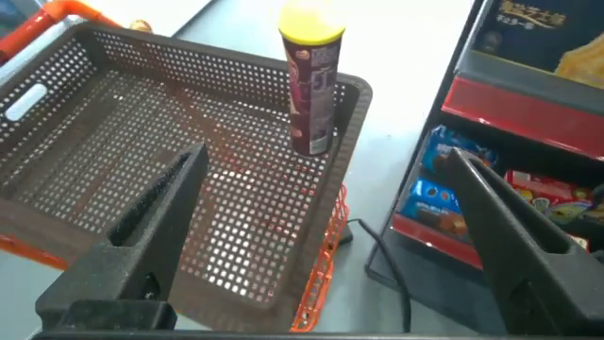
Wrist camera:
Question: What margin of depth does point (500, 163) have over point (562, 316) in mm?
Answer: 612 millimeters

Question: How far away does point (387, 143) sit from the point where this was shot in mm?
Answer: 1466 millimeters

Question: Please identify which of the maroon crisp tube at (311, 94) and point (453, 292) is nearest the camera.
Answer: the maroon crisp tube at (311, 94)

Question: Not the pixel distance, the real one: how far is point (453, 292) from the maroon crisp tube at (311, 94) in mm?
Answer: 978 millimeters

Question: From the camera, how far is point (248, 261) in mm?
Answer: 392 millimeters

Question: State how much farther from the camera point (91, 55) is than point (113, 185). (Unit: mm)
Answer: 105 millimeters

